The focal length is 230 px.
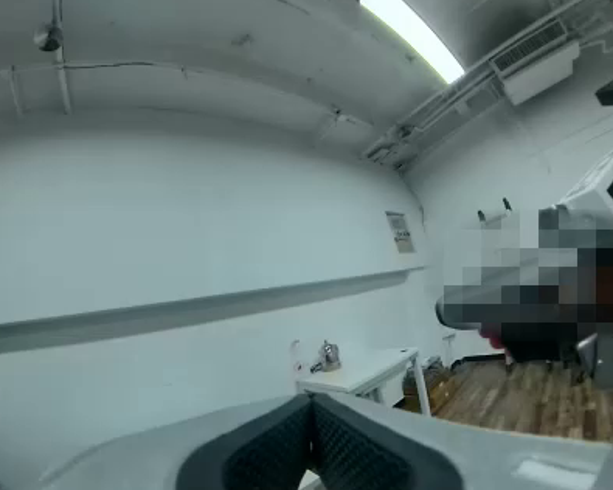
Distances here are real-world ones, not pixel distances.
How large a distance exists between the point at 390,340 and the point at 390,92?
2.60 m

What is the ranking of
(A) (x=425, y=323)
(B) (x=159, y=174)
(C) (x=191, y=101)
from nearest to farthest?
(B) (x=159, y=174) → (C) (x=191, y=101) → (A) (x=425, y=323)

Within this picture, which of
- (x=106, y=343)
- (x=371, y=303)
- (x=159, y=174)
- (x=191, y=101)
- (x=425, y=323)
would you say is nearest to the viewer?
(x=106, y=343)

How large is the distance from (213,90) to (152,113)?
500 mm

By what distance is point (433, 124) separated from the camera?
106.54 inches

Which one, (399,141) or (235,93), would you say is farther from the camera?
(399,141)

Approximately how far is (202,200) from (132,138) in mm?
710

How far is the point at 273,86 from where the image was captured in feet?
5.66

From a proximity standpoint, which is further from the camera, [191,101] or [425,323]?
[425,323]

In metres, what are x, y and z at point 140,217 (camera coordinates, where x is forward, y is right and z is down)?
(1.279, -1.008, -0.193)

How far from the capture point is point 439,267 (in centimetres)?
296.9

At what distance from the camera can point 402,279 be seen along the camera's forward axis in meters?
2.67

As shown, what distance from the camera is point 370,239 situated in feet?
7.72

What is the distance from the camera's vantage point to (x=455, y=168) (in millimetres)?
2788

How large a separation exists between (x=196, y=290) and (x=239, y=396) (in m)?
0.75

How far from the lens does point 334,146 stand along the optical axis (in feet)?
8.61

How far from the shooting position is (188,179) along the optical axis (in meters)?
1.55

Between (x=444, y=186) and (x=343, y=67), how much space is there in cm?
201.3

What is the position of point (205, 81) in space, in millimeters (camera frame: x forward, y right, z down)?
(1574, -758, -1268)

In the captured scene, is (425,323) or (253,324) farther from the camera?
(425,323)

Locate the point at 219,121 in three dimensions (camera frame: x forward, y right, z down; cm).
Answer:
(188.2, -73.5, -107.1)

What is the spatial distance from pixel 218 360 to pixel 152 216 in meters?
1.00

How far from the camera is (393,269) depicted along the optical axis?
94.57 inches
